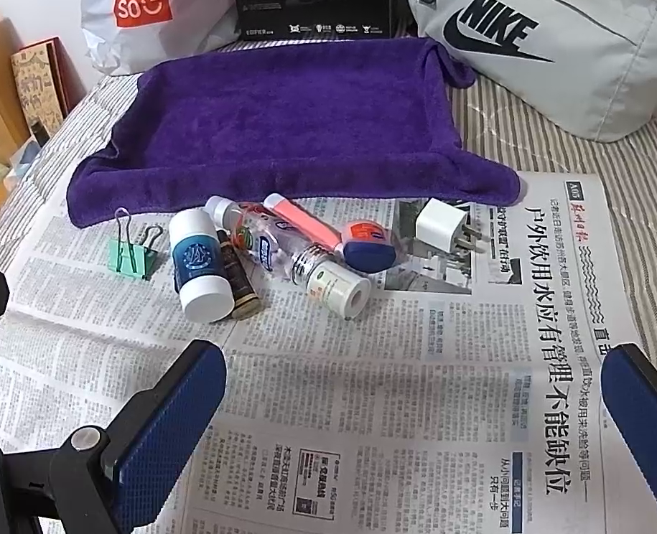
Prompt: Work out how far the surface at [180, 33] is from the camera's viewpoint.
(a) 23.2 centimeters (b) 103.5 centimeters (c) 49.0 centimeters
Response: (c)

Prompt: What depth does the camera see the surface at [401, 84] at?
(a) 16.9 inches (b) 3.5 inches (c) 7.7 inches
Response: (a)

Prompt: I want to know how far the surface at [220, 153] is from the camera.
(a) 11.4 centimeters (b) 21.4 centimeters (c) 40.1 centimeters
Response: (c)

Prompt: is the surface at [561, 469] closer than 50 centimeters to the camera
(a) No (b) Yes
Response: (b)

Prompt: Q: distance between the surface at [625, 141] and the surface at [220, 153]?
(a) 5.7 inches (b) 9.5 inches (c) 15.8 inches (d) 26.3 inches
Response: (c)

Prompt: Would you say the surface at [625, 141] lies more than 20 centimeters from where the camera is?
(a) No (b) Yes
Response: (b)

